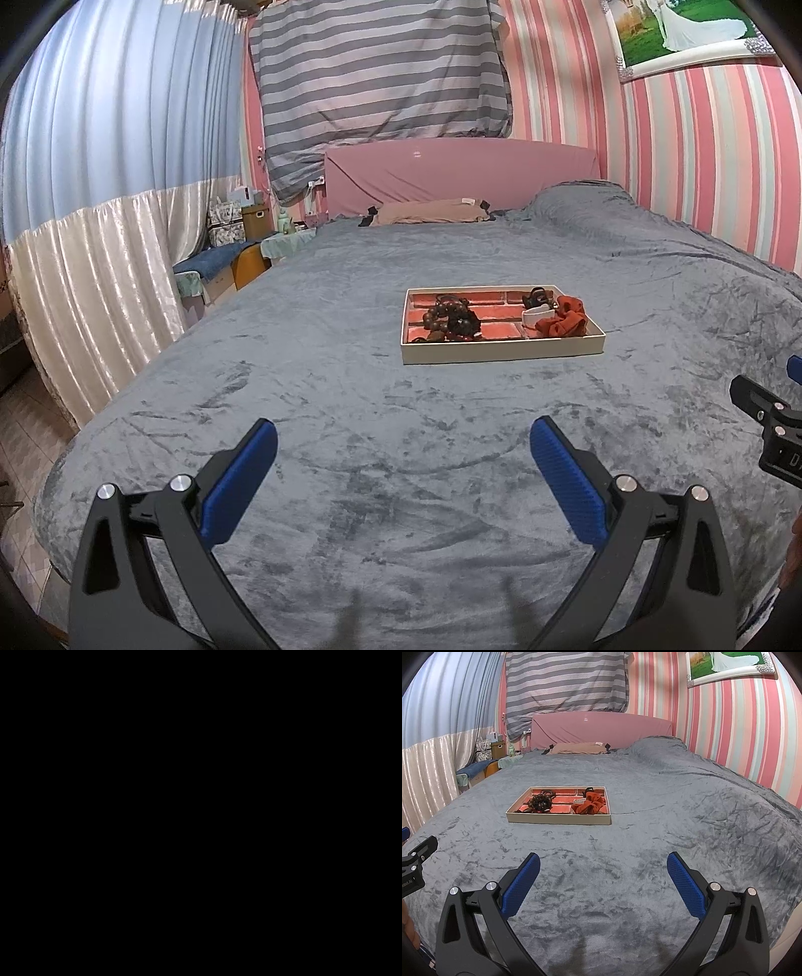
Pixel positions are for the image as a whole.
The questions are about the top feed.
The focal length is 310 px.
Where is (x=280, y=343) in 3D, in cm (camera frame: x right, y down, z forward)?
(-22.7, 2.9, 54.5)

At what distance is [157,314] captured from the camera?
1.25 m

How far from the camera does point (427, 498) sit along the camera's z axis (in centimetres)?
25.7

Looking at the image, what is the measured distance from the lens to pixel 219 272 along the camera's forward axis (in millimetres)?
1707

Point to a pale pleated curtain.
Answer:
(90, 280)

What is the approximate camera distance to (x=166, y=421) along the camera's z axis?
34.8cm

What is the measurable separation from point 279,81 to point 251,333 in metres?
2.17

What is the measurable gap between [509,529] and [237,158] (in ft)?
9.04

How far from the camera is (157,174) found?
1.23 meters

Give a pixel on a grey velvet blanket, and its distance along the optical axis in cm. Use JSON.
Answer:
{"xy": [351, 400], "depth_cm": 39.7}

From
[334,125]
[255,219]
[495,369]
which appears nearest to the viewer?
[495,369]

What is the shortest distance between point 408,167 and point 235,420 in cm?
198.3

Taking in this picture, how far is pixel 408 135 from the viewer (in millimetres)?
1856

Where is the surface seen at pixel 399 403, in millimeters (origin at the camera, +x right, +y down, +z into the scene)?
(-2, 96, 386)

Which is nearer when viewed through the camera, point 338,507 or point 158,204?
point 338,507

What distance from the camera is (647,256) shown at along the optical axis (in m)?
0.74

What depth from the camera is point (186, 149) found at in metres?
1.42

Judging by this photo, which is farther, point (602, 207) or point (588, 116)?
point (588, 116)

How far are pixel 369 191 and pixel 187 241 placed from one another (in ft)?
4.34
